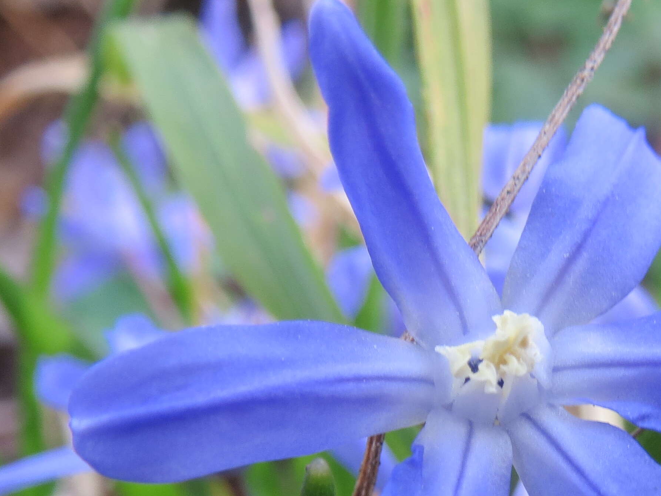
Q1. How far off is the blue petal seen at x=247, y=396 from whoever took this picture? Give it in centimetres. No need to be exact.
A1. Estimated at 6 cm.

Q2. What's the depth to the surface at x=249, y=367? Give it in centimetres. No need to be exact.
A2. 6 cm or so.

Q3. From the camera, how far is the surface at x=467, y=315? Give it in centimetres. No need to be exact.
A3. 7 cm from the camera.

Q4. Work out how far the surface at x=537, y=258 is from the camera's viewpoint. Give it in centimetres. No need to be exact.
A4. Maybe 7 cm.

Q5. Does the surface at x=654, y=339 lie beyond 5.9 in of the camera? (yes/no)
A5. No

